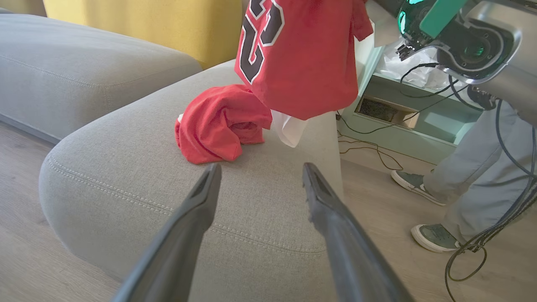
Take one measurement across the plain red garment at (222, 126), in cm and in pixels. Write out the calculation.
Real size ≈ 11.5 cm
Edge pixels: (201, 93), (240, 155)
Size in the image = √((240 - 201)² + (155 - 93)²) = 73 px
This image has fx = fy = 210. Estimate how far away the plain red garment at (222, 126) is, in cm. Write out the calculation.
Depth = focal length × real size / size in the image = 210 × 11.5 / 73 = 33.1 cm
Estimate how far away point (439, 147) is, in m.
1.26
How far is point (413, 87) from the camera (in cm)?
115.8
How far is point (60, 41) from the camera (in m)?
0.70
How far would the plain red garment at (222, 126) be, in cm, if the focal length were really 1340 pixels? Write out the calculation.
Depth = focal length × real size / size in the image = 1340 × 11.5 / 73 = 211.1 cm
